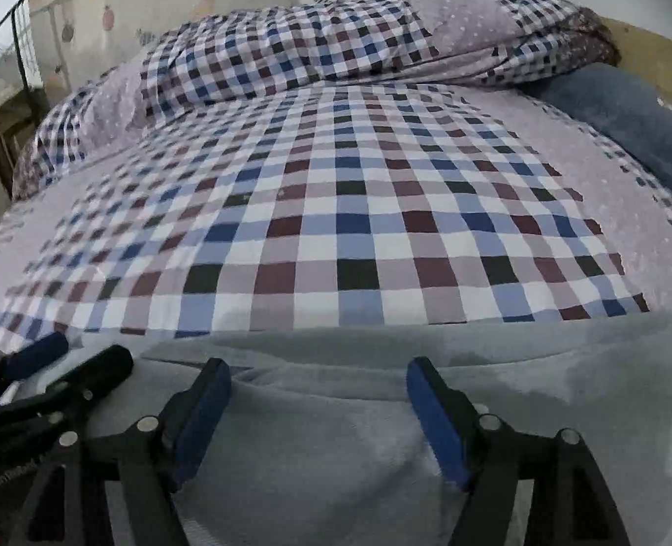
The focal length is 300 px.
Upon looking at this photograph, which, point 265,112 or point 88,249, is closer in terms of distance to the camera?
point 88,249

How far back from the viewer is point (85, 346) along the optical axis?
0.16m

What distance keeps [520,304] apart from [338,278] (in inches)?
4.80

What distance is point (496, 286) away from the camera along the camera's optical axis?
0.591ft

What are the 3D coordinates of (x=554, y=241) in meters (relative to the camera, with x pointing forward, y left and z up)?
(0.208, -0.188, 0.028)

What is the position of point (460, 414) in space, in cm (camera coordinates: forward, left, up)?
(7.9, -3.8, -4.3)

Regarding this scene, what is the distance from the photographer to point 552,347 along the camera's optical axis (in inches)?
5.26

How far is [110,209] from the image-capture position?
1.057 ft

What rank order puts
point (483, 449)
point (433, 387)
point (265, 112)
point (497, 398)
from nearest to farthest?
point (483, 449) → point (433, 387) → point (497, 398) → point (265, 112)

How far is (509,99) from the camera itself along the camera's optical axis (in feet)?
1.76

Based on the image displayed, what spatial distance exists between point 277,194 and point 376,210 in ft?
0.31

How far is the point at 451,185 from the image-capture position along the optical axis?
26.7cm

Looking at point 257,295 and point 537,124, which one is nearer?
point 257,295

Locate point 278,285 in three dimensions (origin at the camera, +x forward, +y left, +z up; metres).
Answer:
(0.195, 0.037, -0.008)

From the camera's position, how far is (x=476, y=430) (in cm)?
7.2

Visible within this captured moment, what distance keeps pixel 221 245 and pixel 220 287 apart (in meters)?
0.05

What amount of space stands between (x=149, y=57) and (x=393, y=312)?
828 mm

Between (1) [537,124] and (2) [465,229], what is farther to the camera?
(1) [537,124]

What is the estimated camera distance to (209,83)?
0.56 metres

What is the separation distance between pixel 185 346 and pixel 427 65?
0.73 m

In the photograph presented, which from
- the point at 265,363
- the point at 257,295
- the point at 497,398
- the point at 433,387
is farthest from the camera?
the point at 257,295

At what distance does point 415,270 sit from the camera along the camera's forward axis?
0.642 ft

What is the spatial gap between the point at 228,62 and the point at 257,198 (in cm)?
51.7
